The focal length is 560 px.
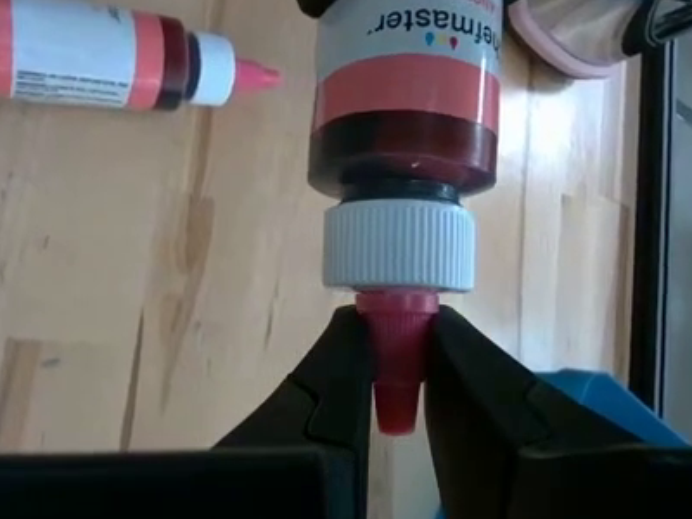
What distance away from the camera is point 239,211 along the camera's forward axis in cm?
24.4

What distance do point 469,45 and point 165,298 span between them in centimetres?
16.9

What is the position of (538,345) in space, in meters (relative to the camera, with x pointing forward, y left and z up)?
(0.357, -0.123, -0.054)

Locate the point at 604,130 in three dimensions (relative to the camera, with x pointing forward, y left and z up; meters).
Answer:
(0.411, -0.193, 0.096)

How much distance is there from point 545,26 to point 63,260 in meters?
0.293

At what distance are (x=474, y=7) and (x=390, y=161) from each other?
0.101ft

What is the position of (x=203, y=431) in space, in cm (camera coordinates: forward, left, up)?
(23.3, 5.9, -7.1)

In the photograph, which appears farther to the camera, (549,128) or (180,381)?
(549,128)

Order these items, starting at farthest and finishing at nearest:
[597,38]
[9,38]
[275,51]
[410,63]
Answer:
[597,38]
[275,51]
[9,38]
[410,63]

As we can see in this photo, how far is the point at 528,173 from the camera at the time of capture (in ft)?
1.174

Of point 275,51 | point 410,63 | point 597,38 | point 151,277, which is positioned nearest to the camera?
point 410,63

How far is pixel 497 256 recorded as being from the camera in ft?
1.111

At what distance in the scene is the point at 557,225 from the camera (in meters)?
0.374

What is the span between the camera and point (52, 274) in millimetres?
203

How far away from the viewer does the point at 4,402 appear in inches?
7.61

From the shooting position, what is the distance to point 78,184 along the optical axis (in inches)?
8.20

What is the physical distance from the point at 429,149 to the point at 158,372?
170mm

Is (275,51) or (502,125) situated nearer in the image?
(275,51)

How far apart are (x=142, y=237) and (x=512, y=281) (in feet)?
0.731

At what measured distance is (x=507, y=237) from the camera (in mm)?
345

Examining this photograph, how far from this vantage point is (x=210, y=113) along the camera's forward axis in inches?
9.36

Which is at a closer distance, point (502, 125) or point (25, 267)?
point (25, 267)

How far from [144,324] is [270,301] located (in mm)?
55
